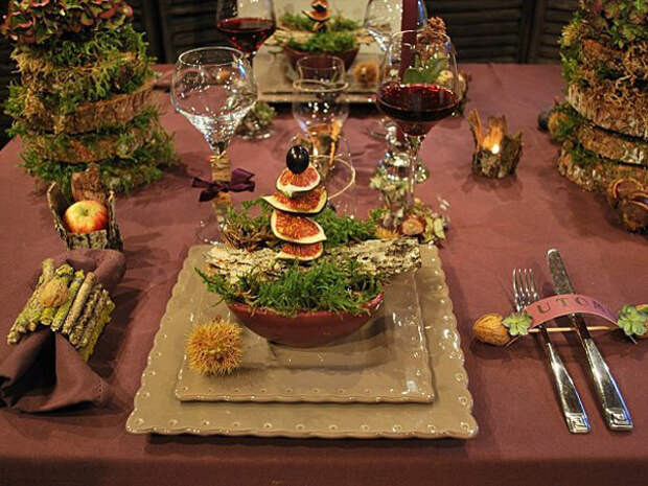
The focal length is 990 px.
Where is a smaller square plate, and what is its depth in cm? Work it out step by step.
Location: (327, 367)
Edges: (177, 382), (425, 348)
Size in pixels = √((425 − 177)² + (382 − 348)²) = 250 px
True size ≈ 22.5 cm
Distance from the camera = focal length × true size ÷ size in pixels = 990 × 22.5 ÷ 250 = 89.1 cm
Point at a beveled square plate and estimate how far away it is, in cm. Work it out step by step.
Location: (315, 416)
Edges: (136, 397), (465, 375)
Size in pixels = √((465 − 136)² + (397 − 375)²) = 330 px
True size ≈ 28.5 cm
Distance from the camera = focal length × true size ÷ size in pixels = 990 × 28.5 ÷ 330 = 85.5 cm
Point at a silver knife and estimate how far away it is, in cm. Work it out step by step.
Location: (593, 354)
Edges: (549, 250), (624, 430)
Size in pixels = √((624 − 549)² + (430 − 250)²) = 195 px
True size ≈ 17.6 cm
Distance from the camera = focal length × true size ÷ size in pixels = 990 × 17.6 ÷ 195 = 89.4 cm
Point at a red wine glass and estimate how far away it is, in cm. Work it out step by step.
Location: (416, 93)
Edges: (403, 212), (422, 30)
Size in pixels = √((422 − 403)² + (212 − 30)²) = 183 px
True size ≈ 19.8 cm
Distance from the camera = focal length × true size ÷ size in pixels = 990 × 19.8 ÷ 183 = 107.1 cm
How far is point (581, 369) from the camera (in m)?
0.927
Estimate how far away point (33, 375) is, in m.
0.904
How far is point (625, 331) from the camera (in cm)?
94.9
